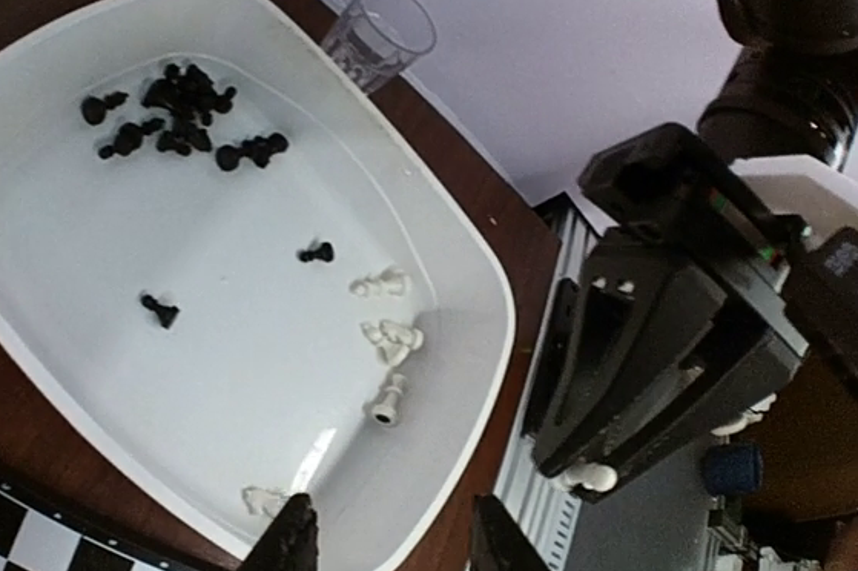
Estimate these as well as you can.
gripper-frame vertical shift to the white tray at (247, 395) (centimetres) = down by 12.8
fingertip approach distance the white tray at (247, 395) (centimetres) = 18.5
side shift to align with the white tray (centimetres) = left by 9.4
